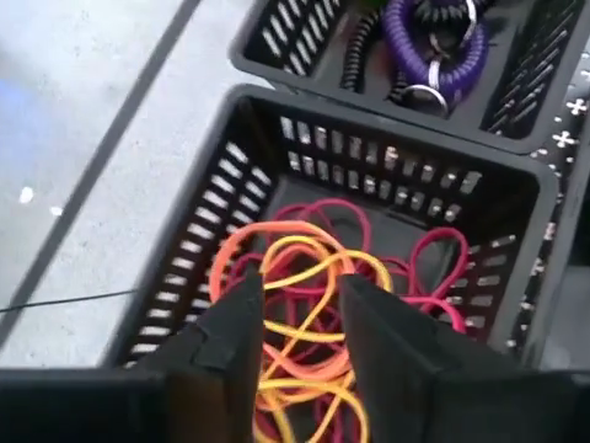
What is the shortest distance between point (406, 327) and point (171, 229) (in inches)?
3.76

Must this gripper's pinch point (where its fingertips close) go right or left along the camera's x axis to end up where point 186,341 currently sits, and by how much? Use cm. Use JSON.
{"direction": "left", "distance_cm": 2.1}

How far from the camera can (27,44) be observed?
1.64 m

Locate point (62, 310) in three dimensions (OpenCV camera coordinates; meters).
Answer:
(-0.773, 0.296, 1.262)

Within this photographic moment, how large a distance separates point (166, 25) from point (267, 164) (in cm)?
157.0

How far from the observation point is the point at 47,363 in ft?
4.03

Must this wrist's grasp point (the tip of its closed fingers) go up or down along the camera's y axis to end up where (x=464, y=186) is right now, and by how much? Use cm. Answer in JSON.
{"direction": "up", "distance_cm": 3.3}

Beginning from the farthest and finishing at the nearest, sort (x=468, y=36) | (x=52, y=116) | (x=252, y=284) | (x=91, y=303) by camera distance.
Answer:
1. (x=52, y=116)
2. (x=91, y=303)
3. (x=468, y=36)
4. (x=252, y=284)

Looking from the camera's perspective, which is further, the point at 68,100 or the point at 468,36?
the point at 68,100

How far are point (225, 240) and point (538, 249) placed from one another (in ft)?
0.36

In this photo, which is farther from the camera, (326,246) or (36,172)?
(36,172)

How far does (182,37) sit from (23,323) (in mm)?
1158

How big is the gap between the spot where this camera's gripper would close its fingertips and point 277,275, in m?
0.05

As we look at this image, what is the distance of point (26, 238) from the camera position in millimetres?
1373

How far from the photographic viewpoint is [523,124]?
0.448 ft

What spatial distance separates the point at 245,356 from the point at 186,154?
4.327ft

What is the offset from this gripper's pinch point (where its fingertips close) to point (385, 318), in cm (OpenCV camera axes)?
(1.5, -0.1, -3.1)

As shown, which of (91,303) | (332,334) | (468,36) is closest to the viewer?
(332,334)

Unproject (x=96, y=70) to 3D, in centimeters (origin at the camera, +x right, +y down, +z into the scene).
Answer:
(-77.9, -59.1, 150.9)

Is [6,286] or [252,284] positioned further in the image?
[6,286]

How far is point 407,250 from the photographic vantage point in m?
0.17

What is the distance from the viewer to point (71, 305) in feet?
4.13

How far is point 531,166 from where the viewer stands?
0.401 ft

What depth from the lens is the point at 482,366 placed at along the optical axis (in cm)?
6.0

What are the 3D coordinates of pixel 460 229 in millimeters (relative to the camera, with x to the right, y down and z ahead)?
(68, 3, 168)

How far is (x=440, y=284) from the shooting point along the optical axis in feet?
0.55

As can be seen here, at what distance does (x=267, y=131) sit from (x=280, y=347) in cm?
8.8
